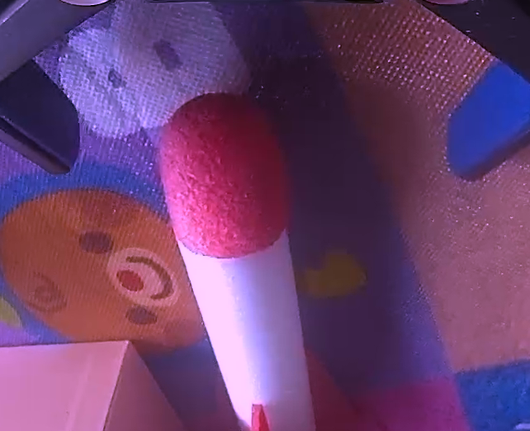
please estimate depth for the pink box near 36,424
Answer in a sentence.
It's roughly 0.212 m from the lens.
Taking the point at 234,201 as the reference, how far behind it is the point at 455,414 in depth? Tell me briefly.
Approximately 0.108 m.
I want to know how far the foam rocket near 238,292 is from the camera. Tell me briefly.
Roughly 0.163 m from the viewpoint.
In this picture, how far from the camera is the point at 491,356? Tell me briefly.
0.221 m, roughly.
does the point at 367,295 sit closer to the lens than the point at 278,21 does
no
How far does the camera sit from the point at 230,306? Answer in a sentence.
The depth is 0.167 m.
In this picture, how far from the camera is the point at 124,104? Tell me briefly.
Looks like 0.163 m.
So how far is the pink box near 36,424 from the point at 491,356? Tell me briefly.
0.176 m or so.
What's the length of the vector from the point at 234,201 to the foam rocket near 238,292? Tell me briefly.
Straight line: 0.032 m.
